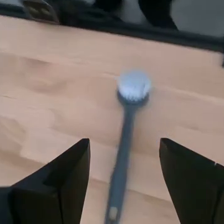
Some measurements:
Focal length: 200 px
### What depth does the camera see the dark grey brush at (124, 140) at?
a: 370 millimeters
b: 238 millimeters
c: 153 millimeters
b

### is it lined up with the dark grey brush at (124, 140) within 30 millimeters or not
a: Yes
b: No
b

